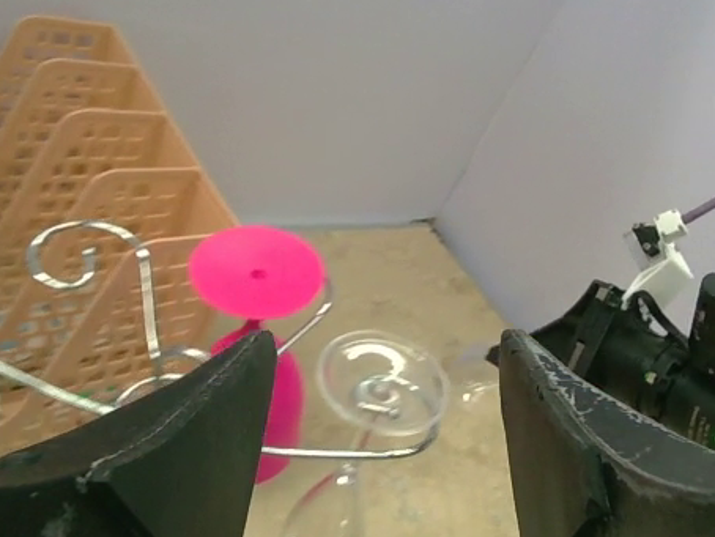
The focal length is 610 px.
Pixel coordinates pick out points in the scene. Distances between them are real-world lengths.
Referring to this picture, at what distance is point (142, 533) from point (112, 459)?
10mm

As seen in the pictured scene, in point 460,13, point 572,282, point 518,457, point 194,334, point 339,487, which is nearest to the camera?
point 518,457

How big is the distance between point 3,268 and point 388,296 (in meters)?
0.504

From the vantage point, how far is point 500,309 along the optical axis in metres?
1.050

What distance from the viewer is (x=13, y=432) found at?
1.650ft

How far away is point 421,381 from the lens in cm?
32.9

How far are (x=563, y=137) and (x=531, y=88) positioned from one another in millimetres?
105

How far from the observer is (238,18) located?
0.704 meters

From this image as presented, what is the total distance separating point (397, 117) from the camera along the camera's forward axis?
3.046ft

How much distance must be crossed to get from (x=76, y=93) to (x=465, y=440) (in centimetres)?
58.2

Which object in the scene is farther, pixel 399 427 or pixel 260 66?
pixel 260 66

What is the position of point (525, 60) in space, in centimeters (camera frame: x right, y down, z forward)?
(27.4, -34.0, 96.4)

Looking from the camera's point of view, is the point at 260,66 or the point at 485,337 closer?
the point at 260,66

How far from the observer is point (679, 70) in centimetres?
76.7

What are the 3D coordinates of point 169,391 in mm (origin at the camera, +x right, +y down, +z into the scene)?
(-31, 20, 106)

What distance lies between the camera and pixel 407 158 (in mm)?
1004

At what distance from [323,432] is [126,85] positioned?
0.417 meters

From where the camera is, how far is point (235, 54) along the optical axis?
73.5cm

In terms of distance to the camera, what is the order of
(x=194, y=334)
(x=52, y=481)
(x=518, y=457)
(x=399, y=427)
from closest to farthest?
1. (x=52, y=481)
2. (x=518, y=457)
3. (x=399, y=427)
4. (x=194, y=334)

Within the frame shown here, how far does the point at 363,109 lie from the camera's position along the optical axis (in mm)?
886

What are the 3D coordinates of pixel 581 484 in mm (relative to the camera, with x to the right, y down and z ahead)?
(28, 27, 76)

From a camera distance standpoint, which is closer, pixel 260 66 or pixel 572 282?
pixel 260 66

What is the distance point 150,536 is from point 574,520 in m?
0.054
